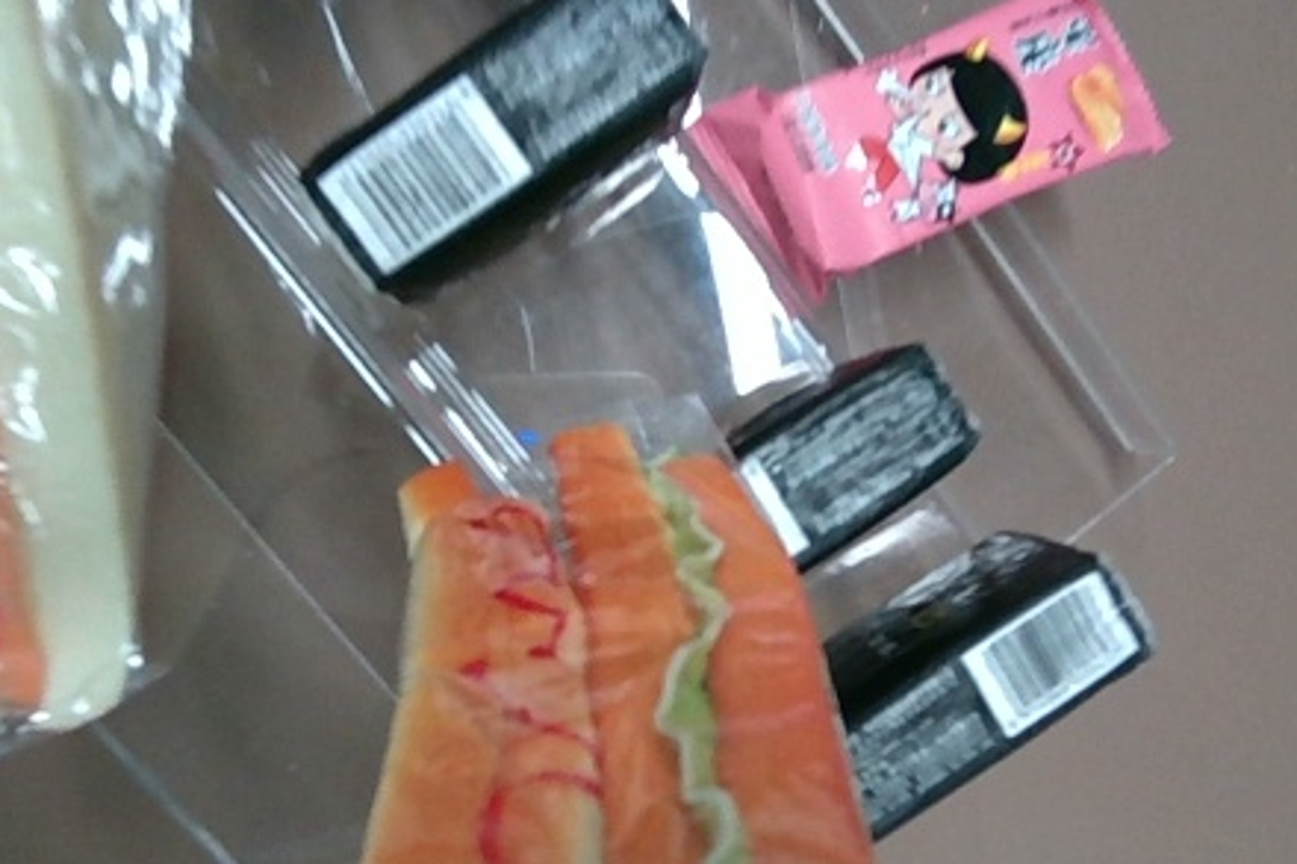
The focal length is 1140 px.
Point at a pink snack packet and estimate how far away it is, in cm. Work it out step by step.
Location: (853, 163)
Edge pixels: (740, 210), (1122, 47)
Apparent size = √((1122 - 740)² + (210 - 47)²) = 415 px
Physical size ≈ 11.1 cm
Depth = focal length · physical size / apparent size = 1140 · 11.1 / 415 = 30.5 cm
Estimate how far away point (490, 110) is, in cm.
19.7
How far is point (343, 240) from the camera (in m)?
0.196
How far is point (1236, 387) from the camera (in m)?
0.382
